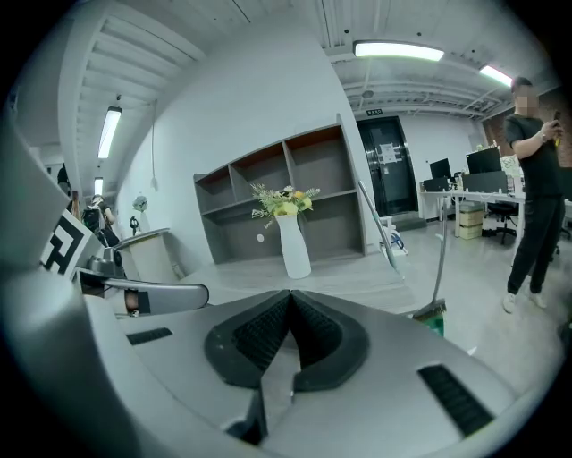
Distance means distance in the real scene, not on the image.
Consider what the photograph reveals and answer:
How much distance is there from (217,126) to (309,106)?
632 millimetres

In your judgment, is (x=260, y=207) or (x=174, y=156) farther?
(x=174, y=156)

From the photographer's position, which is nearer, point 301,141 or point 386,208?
point 301,141

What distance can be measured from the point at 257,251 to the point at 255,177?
1.494 feet

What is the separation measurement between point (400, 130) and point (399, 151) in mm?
572

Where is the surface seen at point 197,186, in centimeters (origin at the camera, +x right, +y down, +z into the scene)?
(-59.7, -24.8, 75.5)

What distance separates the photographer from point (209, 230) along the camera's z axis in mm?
814

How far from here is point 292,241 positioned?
1.544 feet

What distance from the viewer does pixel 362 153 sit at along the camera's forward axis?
548 millimetres

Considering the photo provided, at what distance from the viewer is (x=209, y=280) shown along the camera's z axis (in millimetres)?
587

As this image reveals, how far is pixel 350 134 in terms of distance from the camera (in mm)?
545

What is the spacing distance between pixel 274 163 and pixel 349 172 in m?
0.38

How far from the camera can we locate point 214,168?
81.1 centimetres

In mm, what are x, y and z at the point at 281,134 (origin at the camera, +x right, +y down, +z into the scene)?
(-44, -486, 644)

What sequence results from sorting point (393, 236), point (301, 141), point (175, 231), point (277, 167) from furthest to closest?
1. point (175, 231)
2. point (393, 236)
3. point (277, 167)
4. point (301, 141)

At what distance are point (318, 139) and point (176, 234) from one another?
4.778 ft

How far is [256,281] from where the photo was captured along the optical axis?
0.52m

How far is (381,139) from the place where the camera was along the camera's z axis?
2652mm

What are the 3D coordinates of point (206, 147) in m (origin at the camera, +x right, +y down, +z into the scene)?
(-0.593, -0.559, 0.801)

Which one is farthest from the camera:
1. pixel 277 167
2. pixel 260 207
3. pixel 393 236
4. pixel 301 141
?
pixel 393 236

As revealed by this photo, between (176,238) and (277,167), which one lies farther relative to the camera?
(176,238)

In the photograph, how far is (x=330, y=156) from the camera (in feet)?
1.97

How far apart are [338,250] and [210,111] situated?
1290mm
